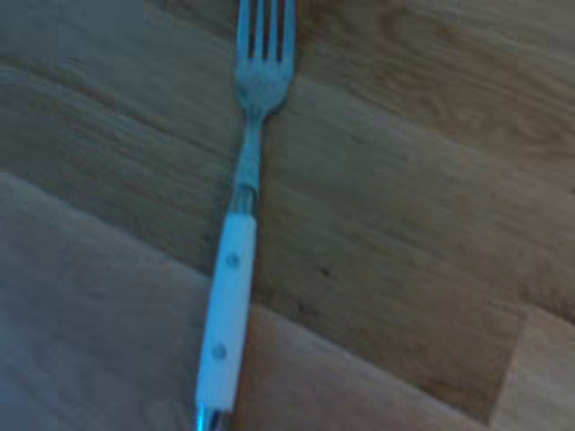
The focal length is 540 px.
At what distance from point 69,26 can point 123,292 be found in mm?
143

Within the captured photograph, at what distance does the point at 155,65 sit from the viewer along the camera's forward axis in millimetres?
274

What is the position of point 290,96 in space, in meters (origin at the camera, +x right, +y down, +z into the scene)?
(-0.002, -0.060, 0.266)

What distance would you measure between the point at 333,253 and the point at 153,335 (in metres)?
0.088

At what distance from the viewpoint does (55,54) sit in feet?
0.910

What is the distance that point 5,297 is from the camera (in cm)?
24.7

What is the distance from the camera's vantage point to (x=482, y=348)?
0.232 meters

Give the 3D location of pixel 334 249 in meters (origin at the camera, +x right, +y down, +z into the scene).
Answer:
(0.018, 0.014, 0.246)

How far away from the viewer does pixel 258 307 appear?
0.791 feet

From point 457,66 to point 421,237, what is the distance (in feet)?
0.290

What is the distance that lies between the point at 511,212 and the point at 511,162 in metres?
0.024

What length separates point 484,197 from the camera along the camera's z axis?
249mm

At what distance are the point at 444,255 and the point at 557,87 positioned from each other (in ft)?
0.328

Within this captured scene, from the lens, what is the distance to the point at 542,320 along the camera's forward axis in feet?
0.769

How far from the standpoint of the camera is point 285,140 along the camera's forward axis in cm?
26.0

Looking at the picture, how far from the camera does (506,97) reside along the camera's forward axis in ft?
0.854

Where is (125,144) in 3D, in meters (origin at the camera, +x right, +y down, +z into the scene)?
(-0.082, -0.036, 0.263)

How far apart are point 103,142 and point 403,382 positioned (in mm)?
179
